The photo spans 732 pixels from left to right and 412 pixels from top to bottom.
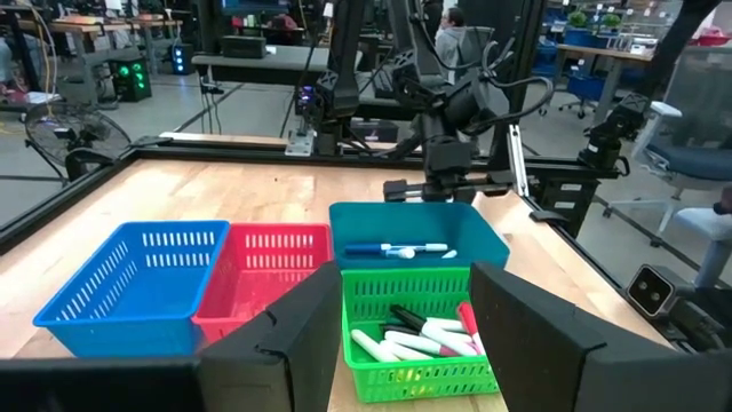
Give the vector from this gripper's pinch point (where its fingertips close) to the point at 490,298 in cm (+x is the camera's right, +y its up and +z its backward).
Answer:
(2.0, -0.3, 1.8)

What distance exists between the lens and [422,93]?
1.692 ft

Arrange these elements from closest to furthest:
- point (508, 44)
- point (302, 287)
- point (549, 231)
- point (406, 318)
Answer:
point (302, 287) < point (406, 318) < point (549, 231) < point (508, 44)

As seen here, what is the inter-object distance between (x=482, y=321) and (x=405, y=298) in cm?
26.7

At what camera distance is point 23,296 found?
359 mm

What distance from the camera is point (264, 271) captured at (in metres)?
0.422

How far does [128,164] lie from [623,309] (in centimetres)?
79.2

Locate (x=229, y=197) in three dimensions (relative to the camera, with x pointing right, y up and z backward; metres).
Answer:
(-0.222, 0.020, -0.587)

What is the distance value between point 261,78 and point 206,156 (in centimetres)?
42.4

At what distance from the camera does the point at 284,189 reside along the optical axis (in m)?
0.630

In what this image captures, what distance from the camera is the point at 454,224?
0.478m

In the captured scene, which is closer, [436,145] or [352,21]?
[436,145]

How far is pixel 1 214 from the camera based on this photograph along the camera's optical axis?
1.982m

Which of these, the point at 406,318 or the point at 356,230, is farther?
the point at 356,230

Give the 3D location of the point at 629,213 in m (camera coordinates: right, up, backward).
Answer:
(1.730, -0.024, -2.434)

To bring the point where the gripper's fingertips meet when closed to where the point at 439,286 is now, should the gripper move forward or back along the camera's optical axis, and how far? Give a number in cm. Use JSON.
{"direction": "forward", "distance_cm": 24.7}

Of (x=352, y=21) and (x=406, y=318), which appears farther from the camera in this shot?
(x=352, y=21)

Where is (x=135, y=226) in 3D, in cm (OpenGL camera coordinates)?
(-24.8, -1.7, -39.0)

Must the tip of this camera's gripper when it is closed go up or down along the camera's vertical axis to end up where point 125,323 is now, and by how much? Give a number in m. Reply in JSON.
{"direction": "down", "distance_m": 0.065}

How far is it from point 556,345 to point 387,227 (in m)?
0.403

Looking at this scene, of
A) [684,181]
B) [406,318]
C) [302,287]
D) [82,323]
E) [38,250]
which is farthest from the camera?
[684,181]

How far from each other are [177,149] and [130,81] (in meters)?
3.852

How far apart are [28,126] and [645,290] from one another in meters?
2.986

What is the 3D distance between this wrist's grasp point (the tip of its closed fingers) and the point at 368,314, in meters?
0.264

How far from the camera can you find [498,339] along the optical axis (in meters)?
0.088

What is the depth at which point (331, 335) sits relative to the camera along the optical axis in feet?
0.290

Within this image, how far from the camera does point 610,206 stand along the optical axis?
245.7cm
